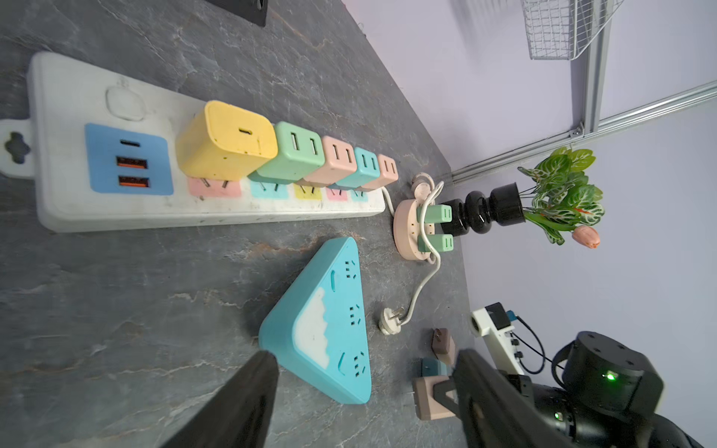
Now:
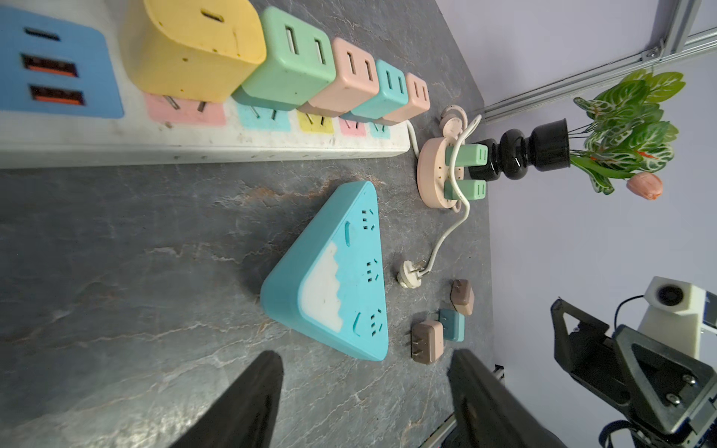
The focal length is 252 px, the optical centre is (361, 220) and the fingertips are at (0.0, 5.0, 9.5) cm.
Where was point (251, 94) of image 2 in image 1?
[262, 175]
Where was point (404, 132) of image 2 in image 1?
[380, 196]
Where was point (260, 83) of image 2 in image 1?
[270, 168]
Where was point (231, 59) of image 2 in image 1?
[255, 156]
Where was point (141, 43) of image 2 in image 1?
[195, 148]
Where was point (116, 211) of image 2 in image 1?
[150, 263]
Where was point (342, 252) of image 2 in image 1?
[328, 296]
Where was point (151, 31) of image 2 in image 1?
[207, 143]
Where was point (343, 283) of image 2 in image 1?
[330, 324]
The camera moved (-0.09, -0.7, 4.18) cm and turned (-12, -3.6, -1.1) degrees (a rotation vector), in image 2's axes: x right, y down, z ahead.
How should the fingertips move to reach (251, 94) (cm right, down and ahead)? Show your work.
Same point in image 1: (262, 175)
Lens distortion: small
Without the rotation = (262, 175) rotated by (12, 3.6, 1.1) degrees = (276, 117)
Parallax in x = 276 - 251 = 25 px
Pixels from centre = 276 - 361 = -85 px
Depth = (focal length × move right - pixels from centre × move ahead) / parallax = (252 × (-0.09) - (-85) × 4.18) / 25 = (-22.68 - (-355.3)) / 25 = 332.62 / 25 = 13.3 cm
Right of the camera ≈ -5.8 cm
Down from the camera ≈ -6.3 cm
From the fingertips = (right, down, depth) - fingertips = (-5.8, -6.3, 13.3) - (0.0, 5.0, 9.5) = (-5.8, -11.3, 3.8) cm
Between the fingers? no
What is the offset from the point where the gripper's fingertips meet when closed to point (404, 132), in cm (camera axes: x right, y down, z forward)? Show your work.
Same point in image 1: (380, 196)
Lens distortion: small
Without the rotation = (380, 196) rotated by (12, 3.6, 1.1) degrees = (398, 141)
Parallax in y = 141 - 132 = 9 px, too small to triangulate
Depth by eye ≈ 28.5 cm
Right of the camera ≈ 4.9 cm
Down from the camera ≈ -9.3 cm
From the fingertips = (right, down, depth) - fingertips = (4.9, -9.3, 28.5) - (0.0, 5.0, 9.5) = (4.9, -14.3, 19.0) cm
Between the fingers? no
